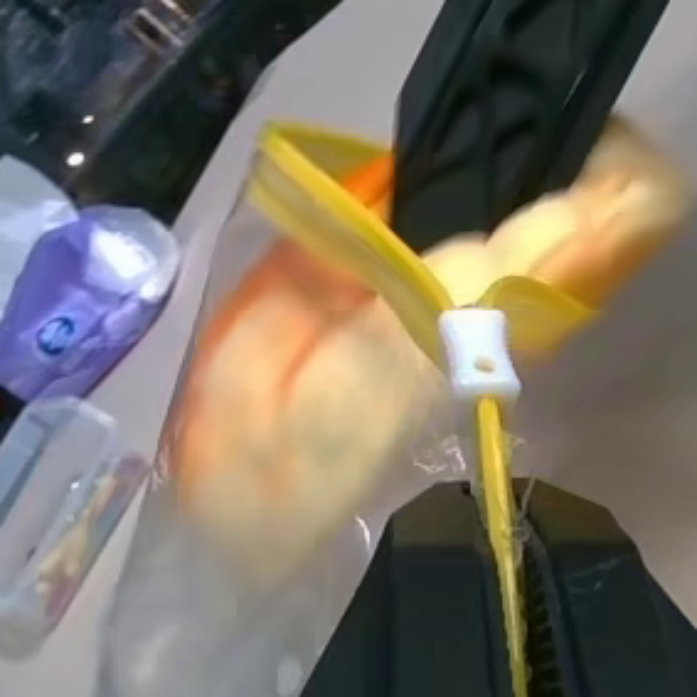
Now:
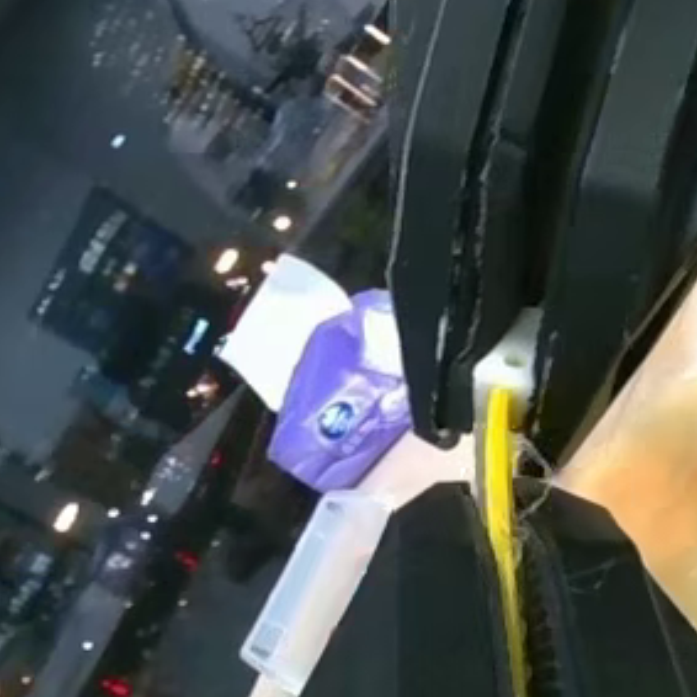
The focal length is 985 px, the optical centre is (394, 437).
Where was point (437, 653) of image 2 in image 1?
on the gripper
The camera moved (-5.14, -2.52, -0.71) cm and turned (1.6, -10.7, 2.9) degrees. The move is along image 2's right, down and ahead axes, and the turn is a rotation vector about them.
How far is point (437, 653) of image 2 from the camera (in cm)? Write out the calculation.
Same point in image 1: it moves with the camera, so can't triangulate
Estimated depth ≈ 6.8 cm
